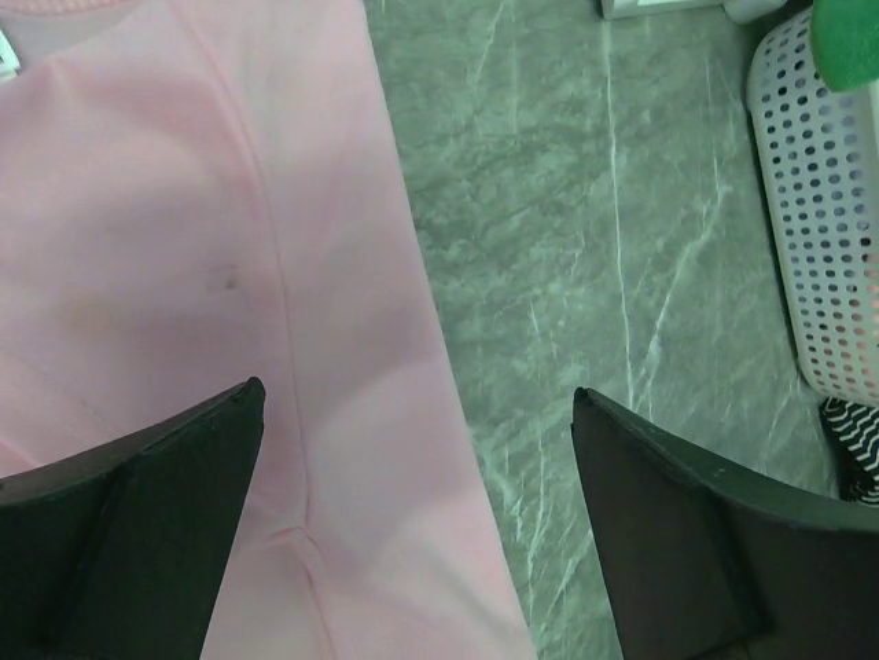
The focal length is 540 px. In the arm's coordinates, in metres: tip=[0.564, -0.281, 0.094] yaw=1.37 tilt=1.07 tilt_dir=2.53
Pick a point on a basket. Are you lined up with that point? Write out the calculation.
Basket: at (824, 206)
Where the gripper would land if it went straight down: (313, 386)
Offset right in the image ~ 0.353 m
Offset up in the image ~ 0.120 m
Image right, in the arm's axes = (cos(yaw), sin(yaw)) = (cos(1.37), sin(1.37)) = (0.199, 0.980)
Image up, in the arm's axes = (-sin(yaw), cos(yaw)) = (-0.980, 0.199)
Move = offset right * image right + offset up * image up = 0.353 * (0.199, 0.980) + 0.120 * (-0.980, 0.199) = (-0.047, 0.370) m
Goal = tip + move = (0.564, -0.281) + (-0.047, 0.370) = (0.517, 0.089) m
Distance to move = sqrt((-0.047)**2 + 0.370**2) = 0.373 m
Lined up (within 0.02 m)? 0.373 >= 0.02, so no
